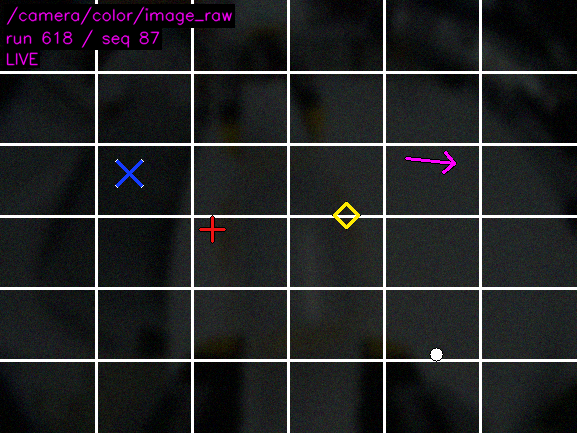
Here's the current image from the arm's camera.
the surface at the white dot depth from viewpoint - 0.149 m
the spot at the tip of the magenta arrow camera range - 0.301 m
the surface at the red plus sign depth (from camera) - 0.270 m
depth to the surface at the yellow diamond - 0.260 m
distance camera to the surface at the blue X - 0.256 m
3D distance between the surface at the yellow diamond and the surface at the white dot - 0.213 m
